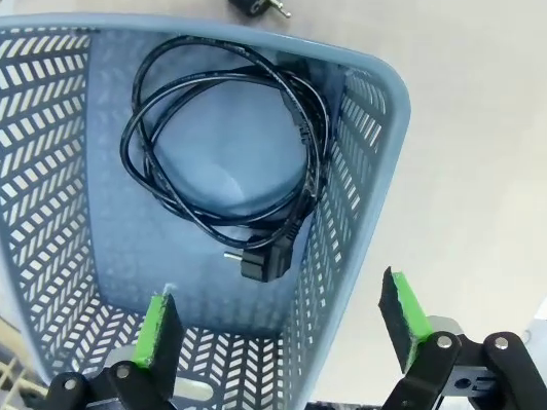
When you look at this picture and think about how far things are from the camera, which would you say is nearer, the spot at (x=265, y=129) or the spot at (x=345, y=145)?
The spot at (x=345, y=145)

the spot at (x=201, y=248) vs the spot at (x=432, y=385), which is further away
The spot at (x=201, y=248)

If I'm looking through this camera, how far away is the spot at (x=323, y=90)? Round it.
26 centimeters

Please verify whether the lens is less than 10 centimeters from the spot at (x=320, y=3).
No

